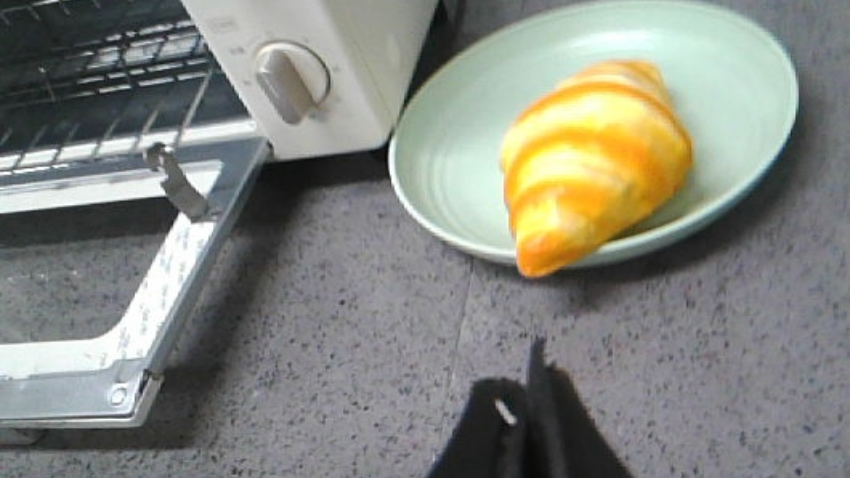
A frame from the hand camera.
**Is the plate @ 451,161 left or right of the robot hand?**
Left.

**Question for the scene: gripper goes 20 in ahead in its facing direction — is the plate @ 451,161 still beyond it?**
Nope.

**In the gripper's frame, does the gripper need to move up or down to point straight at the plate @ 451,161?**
Down.

